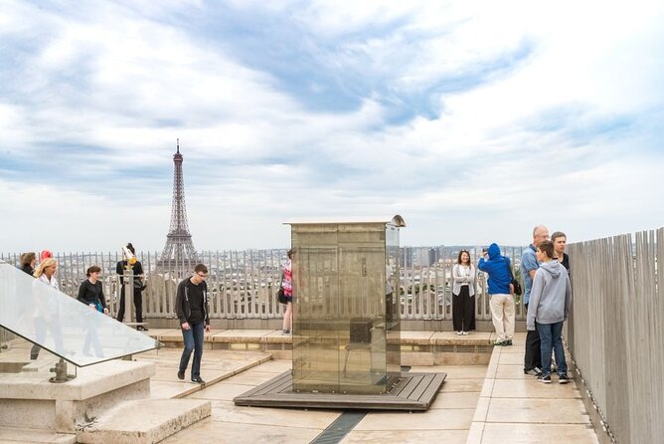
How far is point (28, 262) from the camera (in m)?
11.992
